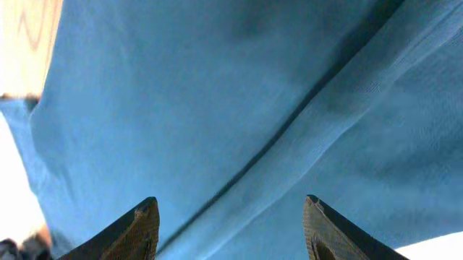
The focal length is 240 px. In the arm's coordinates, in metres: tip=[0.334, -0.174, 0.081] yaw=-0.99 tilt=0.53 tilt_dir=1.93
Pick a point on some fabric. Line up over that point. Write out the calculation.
Fabric: pixel (227, 107)
Spot straight below the gripper: (291, 144)
Offset right in the picture ≈ -0.055 m
Offset up in the picture ≈ 0.020 m
Picture right, in the arm's axes = (cos(yaw), sin(yaw)) = (cos(-0.99), sin(-0.99)) = (0.549, -0.836)
Picture up, in the arm's axes = (-sin(yaw), cos(yaw)) = (0.836, 0.549)
Move = offset right × picture right + offset up × picture up = -0.055 × (0.549, -0.836) + 0.020 × (0.836, 0.549) = (-0.013, 0.057) m
Target = tip + move = (0.334, -0.174) + (-0.013, 0.057) = (0.321, -0.117) m
Length of the move = √((-0.013)² + 0.057²) = 0.058 m
Lined up before moving (within 0.02 m)? 0.058 ≥ 0.02, so no
